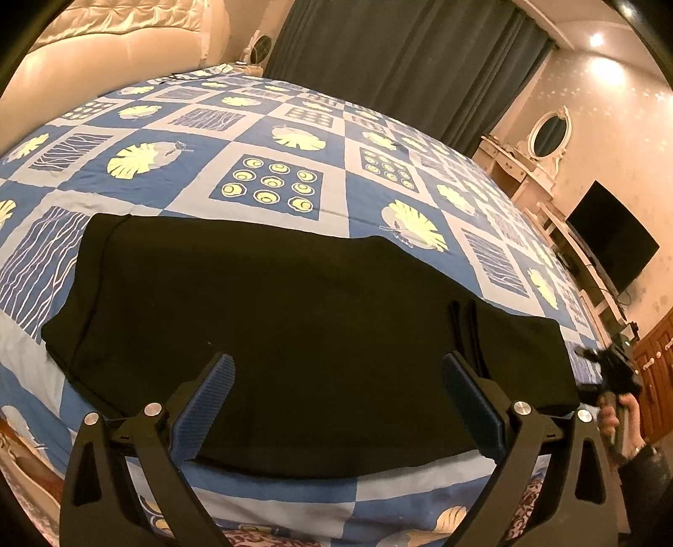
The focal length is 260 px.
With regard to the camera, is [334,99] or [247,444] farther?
[334,99]

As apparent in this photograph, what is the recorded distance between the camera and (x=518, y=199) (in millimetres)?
1797

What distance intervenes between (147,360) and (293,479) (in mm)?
118

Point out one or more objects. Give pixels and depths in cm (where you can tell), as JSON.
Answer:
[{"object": "padded cream headboard", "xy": [117, 43]}, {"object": "blue patterned bedspread", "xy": [273, 142], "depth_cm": 43.6}, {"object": "dark TV", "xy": [609, 240]}, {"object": "oval mirror", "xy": [542, 138]}]

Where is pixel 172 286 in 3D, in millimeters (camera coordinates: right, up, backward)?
(-122, -3, -163)

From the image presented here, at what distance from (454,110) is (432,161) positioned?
2.352 m

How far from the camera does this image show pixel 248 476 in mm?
116

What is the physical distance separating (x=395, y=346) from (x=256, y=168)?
1.017 feet

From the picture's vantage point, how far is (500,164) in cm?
201.9

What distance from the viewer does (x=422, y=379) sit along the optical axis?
19.8 centimetres

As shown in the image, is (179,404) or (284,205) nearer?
(179,404)

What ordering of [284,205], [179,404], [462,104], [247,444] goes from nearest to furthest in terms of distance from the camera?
[179,404]
[247,444]
[284,205]
[462,104]

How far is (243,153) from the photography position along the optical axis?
36.9 centimetres

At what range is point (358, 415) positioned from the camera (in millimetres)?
160

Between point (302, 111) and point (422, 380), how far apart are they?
32.01 inches

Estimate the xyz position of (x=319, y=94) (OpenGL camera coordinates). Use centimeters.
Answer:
(-9.3, 99.7, -110.1)

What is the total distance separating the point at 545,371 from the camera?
25.6 cm

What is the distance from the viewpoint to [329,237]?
0.265m
